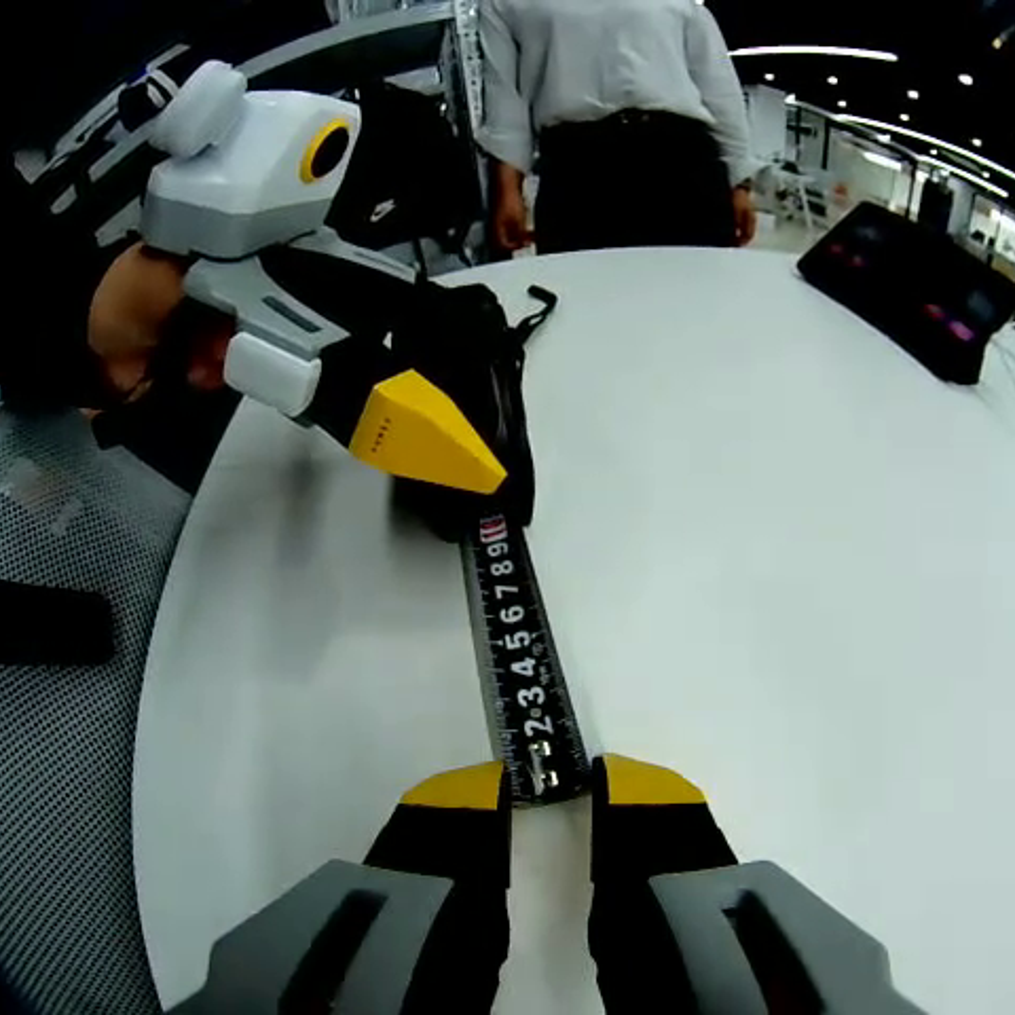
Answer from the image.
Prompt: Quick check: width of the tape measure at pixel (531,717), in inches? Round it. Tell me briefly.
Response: Looks like 1 inch.

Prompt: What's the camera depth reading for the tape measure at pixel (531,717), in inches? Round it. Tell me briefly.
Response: The camera is 4 inches from the tape measure at pixel (531,717).

